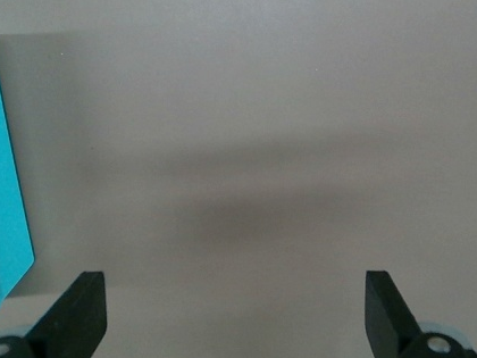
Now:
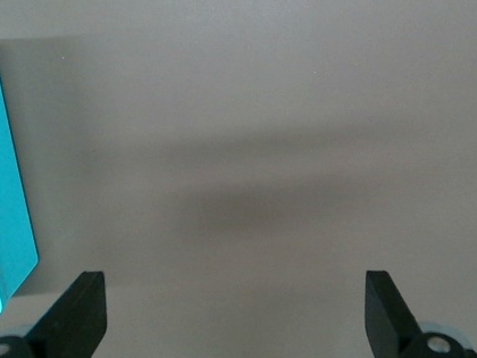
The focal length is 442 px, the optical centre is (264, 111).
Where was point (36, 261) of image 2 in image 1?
[32, 262]
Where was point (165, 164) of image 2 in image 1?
[164, 163]
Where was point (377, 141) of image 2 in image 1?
[380, 140]
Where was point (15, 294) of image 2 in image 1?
[9, 295]
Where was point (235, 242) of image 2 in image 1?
[235, 243]
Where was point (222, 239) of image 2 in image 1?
[221, 239]
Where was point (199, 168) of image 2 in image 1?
[199, 167]
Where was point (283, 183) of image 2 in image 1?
[284, 183]
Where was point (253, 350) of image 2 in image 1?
[253, 353]
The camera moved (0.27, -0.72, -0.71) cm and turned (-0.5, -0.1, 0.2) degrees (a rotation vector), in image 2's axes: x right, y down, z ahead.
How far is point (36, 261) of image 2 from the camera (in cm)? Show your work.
In image 1: (32, 262)
Lens distortion: small
Without the rotation = (32, 262) rotated by (0.5, 0.1, -0.2) degrees = (34, 258)
Parallax in y = 258 - 261 = -3 px, too small to triangulate
Depth ≈ 58.7 cm
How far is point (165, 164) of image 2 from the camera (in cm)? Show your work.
In image 1: (164, 163)
Lens distortion: small
Without the rotation = (164, 163) rotated by (0.5, 0.1, -0.2) degrees = (165, 159)
Parallax in y = 159 - 164 = -5 px, too small to triangulate
Depth ≈ 56.5 cm
